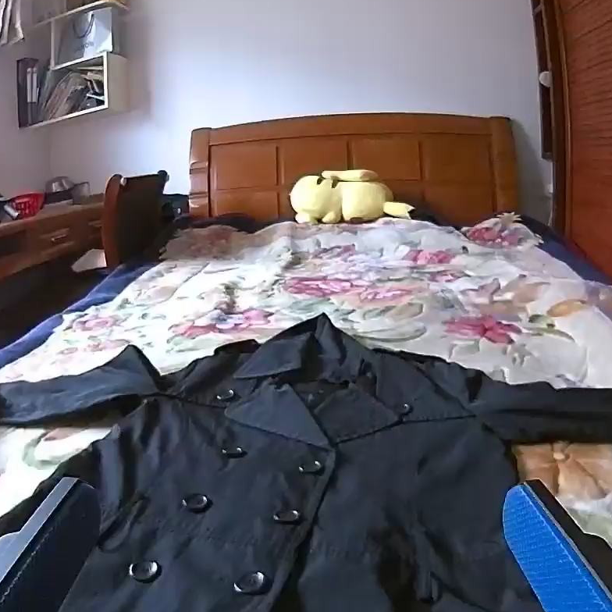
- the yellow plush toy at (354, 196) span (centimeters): 37.3
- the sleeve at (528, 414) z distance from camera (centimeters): 51.0
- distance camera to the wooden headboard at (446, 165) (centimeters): 183.4
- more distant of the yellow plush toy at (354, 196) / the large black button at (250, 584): yellow plush toy
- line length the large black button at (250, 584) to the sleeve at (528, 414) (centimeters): 36.4
